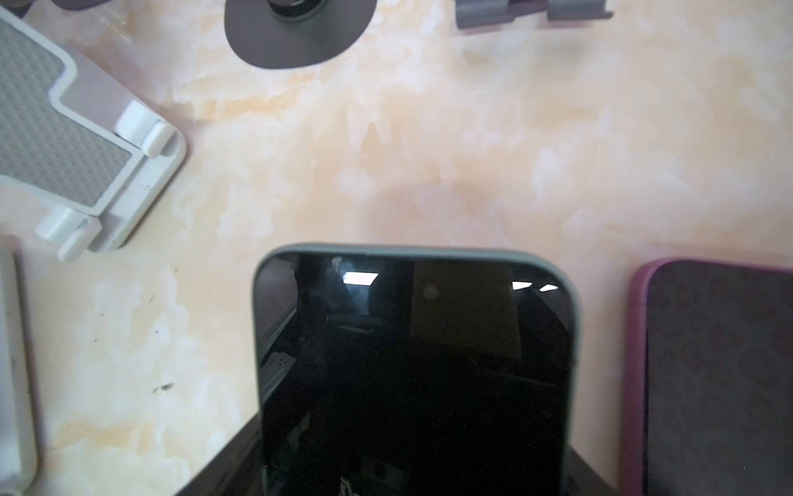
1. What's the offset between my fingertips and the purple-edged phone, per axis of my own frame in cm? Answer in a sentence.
To touch the purple-edged phone, the robot must shift its gripper 9.7 cm right, 2.2 cm up and 0.1 cm back.
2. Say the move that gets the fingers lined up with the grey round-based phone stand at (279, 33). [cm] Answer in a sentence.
To line the gripper up with the grey round-based phone stand at (279, 33), it should move 5.5 cm left and 11.5 cm up.
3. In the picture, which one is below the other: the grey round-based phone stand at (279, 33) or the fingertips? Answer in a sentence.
The fingertips appear below the grey round-based phone stand at (279, 33) in the picture.
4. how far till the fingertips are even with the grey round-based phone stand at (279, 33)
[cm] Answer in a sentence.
The forward offset of the grey round-based phone stand at (279, 33) from the gripper's fingertips along the gripper's pointing direction is 10.7 cm.
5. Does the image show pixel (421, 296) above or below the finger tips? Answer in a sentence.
Pixel (421, 296) appears above the finger tips in the image.
